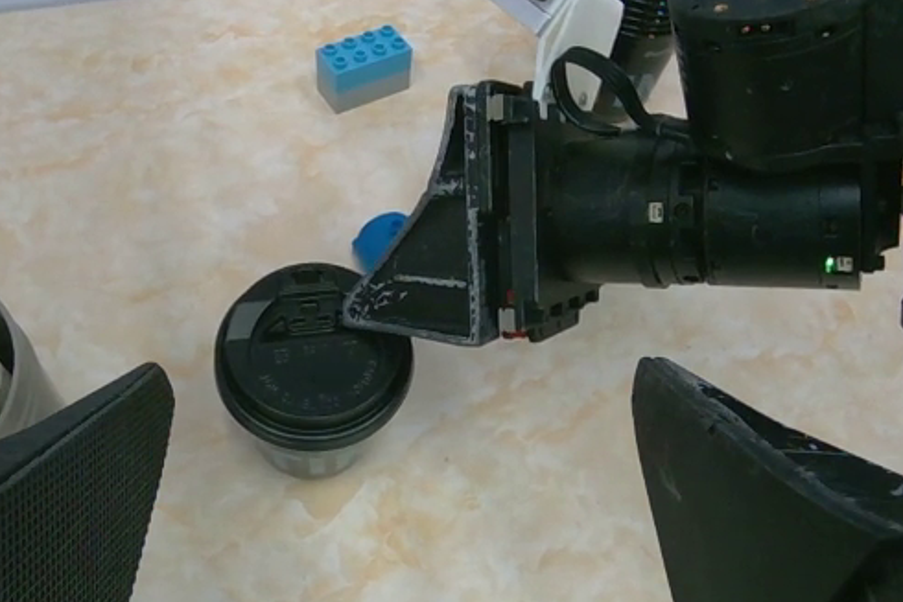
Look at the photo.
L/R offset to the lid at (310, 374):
left 4cm
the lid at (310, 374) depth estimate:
35cm
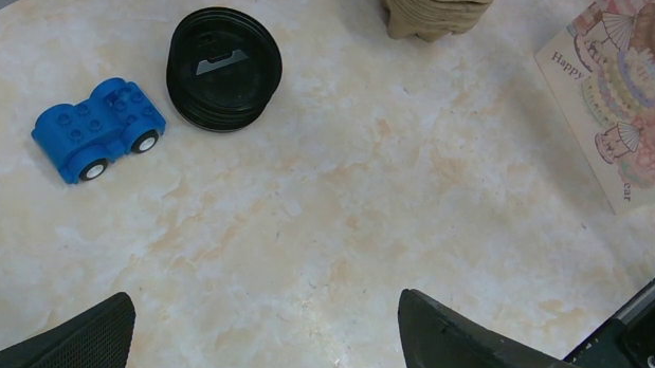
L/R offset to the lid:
left 3cm
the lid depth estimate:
38cm
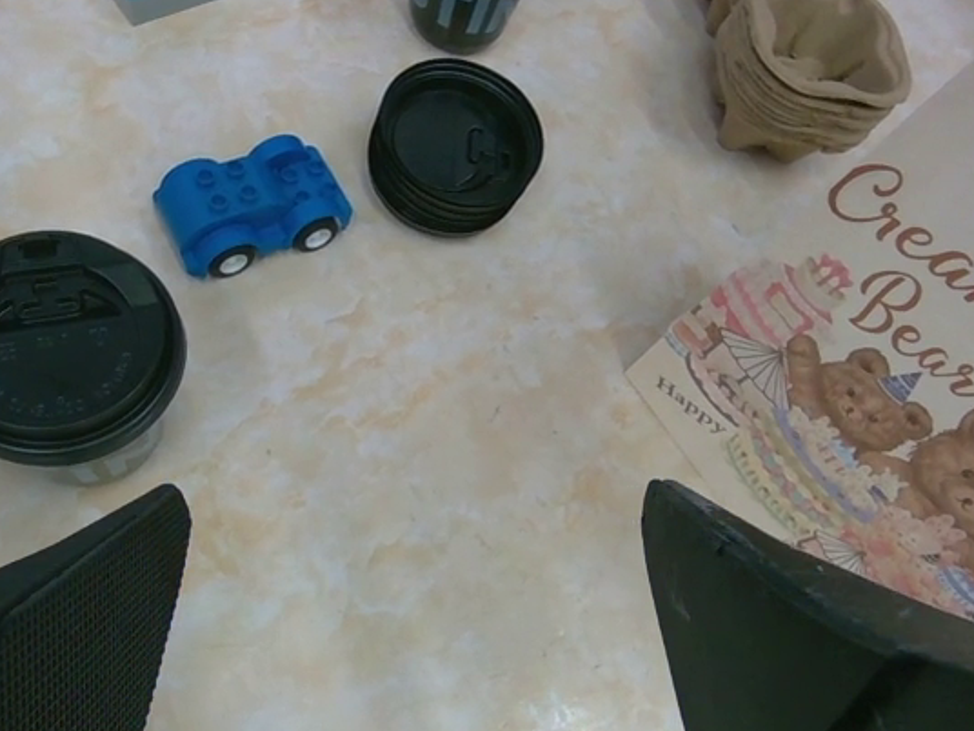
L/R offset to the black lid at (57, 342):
left 13cm
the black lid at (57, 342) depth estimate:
28cm
